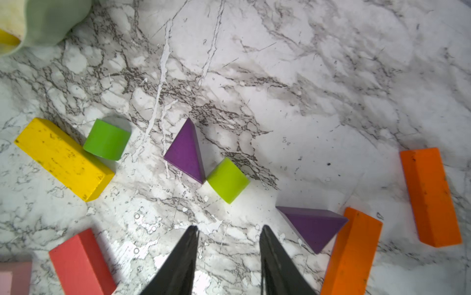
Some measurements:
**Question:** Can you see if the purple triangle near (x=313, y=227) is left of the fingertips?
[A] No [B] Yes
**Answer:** [A]

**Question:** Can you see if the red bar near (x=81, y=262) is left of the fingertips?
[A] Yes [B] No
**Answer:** [A]

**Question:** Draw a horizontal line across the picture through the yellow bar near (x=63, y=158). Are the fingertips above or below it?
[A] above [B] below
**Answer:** [B]

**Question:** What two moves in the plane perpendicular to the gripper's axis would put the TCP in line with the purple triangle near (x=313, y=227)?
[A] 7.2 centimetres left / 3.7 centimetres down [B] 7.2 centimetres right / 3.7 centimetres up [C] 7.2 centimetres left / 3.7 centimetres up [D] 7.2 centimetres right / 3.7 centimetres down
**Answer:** [D]

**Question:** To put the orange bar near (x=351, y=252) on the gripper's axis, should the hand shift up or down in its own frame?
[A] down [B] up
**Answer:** [A]

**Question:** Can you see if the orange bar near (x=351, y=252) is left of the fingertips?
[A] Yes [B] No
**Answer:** [B]

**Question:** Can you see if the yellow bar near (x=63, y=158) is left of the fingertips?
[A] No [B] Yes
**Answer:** [B]

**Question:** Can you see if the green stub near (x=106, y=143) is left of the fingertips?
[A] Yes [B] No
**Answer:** [A]

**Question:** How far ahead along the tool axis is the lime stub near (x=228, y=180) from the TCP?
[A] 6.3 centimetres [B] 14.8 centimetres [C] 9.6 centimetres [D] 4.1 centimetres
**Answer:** [A]

